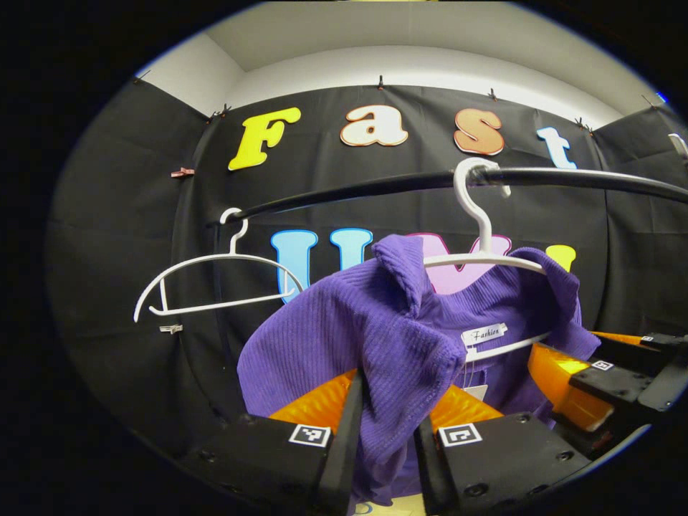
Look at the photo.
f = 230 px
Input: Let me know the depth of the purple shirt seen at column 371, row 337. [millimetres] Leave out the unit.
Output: 115
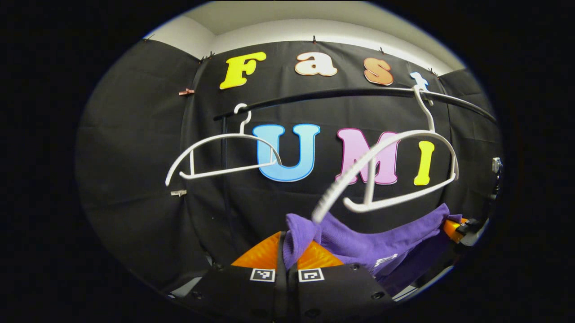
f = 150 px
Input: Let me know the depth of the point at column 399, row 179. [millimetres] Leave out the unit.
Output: 593
